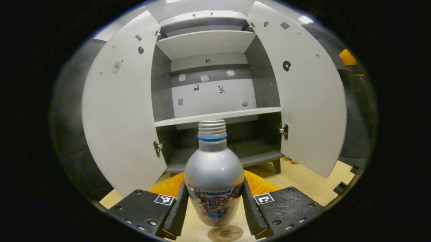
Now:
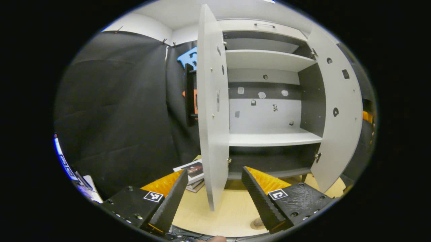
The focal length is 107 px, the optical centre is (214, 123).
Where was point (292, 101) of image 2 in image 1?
[241, 80]
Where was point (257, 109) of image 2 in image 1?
[201, 93]
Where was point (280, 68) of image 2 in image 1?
[223, 50]
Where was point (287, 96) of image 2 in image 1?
[233, 75]
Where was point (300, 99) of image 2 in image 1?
[250, 78]
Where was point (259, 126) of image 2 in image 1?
[206, 111]
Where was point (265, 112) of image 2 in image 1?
[211, 95]
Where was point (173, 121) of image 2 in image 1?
hidden
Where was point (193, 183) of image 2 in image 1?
hidden
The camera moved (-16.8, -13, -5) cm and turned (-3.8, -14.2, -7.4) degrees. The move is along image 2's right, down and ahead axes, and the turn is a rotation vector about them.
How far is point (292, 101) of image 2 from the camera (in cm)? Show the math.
Same point in image 1: (241, 80)
Lens distortion: too large to triangulate
Depth: about 54.4 cm
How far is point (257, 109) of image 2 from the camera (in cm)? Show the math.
Same point in image 1: (201, 93)
Lens distortion: too large to triangulate
Depth: about 61.5 cm
